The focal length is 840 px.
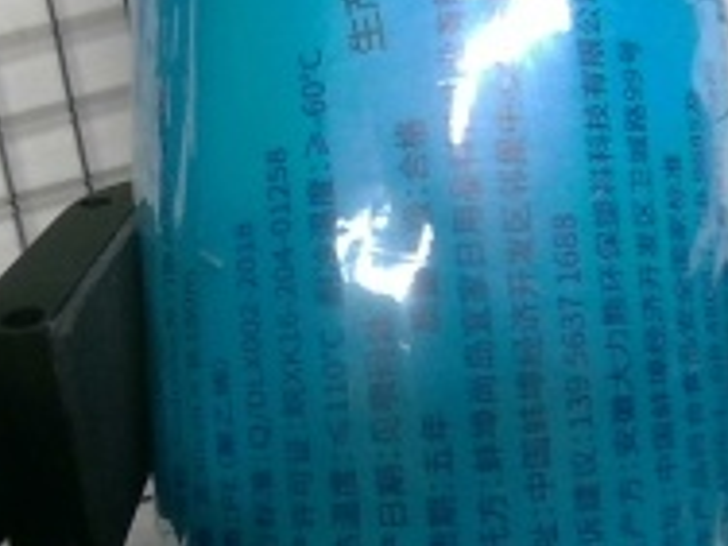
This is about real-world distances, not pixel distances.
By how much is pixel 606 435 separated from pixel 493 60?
0.110ft

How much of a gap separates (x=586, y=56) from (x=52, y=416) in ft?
0.190

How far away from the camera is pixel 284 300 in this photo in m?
0.073

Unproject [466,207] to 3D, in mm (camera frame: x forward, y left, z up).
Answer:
(71, -9, 5)

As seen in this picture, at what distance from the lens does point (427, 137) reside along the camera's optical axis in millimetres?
71

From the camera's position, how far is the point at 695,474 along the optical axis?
7.4 centimetres

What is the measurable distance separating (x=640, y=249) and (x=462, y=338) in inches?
0.71

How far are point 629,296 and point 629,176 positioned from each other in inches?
0.41

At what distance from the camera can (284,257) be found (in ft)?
0.240

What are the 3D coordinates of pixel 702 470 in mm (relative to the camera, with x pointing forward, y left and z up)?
(74, -31, -18)

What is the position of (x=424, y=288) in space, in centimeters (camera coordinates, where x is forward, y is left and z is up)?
(7.0, -0.5, -0.1)

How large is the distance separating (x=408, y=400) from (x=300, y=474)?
1.1 centimetres

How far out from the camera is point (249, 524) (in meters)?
0.074

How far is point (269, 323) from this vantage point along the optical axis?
2.89 inches

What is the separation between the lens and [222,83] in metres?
0.077

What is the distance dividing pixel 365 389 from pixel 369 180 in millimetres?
18

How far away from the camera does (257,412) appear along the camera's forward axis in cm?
7.4

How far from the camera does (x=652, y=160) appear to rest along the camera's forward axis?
74 mm
